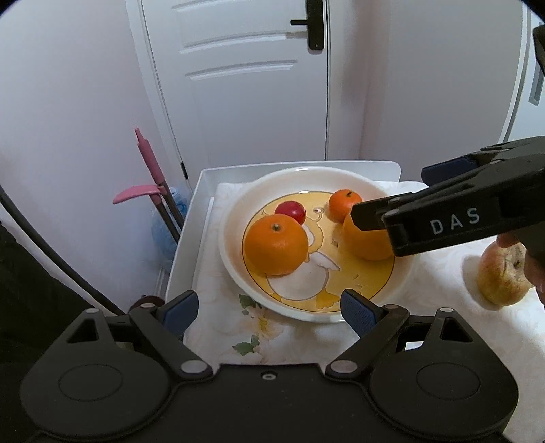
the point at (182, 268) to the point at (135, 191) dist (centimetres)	29.9
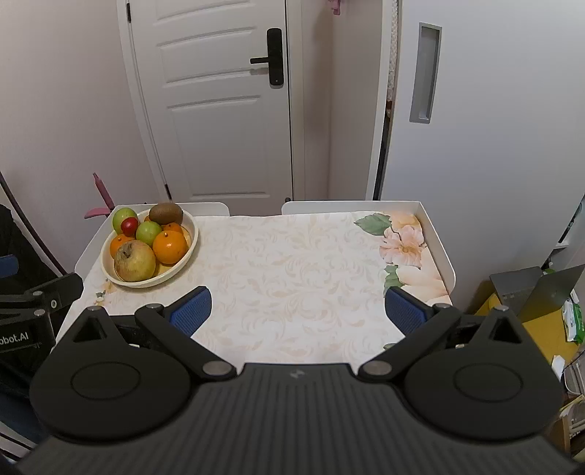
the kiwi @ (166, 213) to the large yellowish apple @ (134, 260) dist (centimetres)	12.3
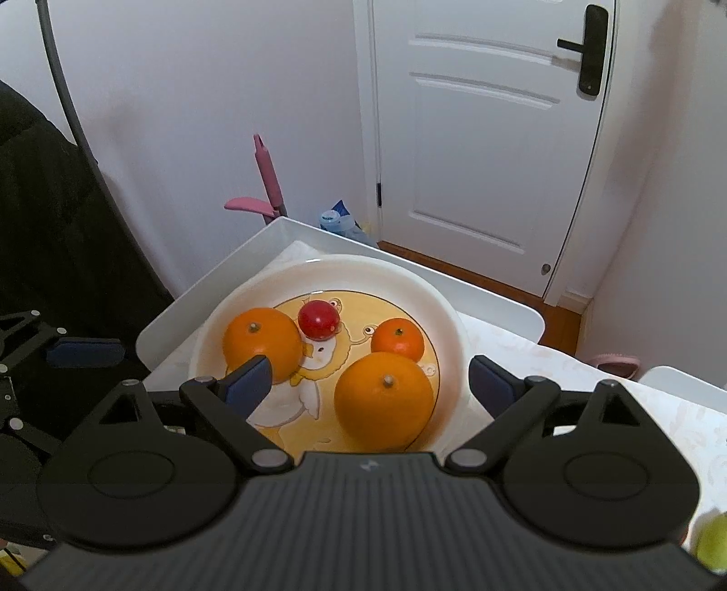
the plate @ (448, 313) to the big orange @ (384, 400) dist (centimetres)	9.2
